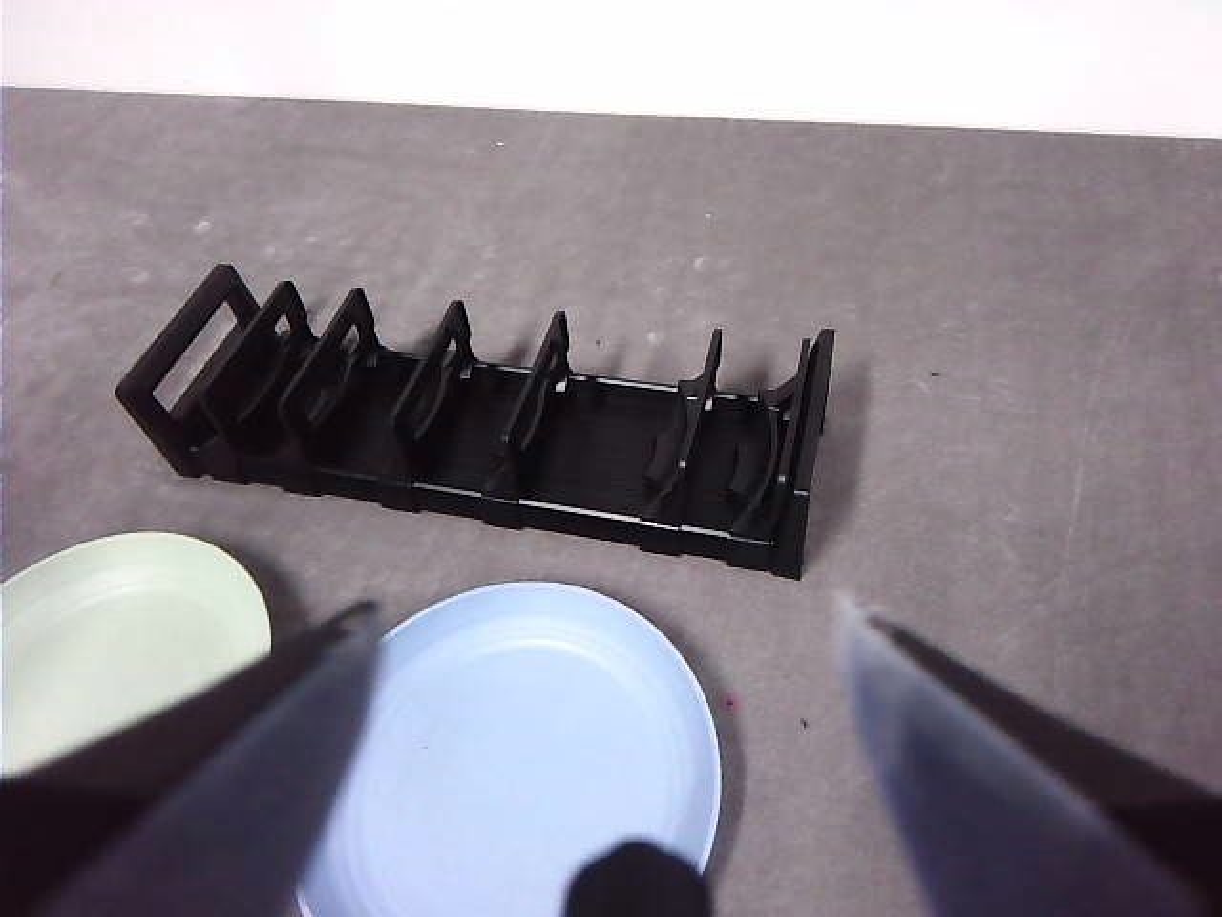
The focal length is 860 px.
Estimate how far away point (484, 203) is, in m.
0.718
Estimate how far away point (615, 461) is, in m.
0.528
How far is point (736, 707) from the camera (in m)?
0.435
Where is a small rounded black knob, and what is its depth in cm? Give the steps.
Position in the image: (640, 885)
Endpoints: (573, 878), (707, 878)
Size in pixels = 707 − 573 = 134 px
True size ≈ 6.0 cm
Depth = focal length × true size / size in pixels = 860 × 6.0 / 134 = 38.5 cm
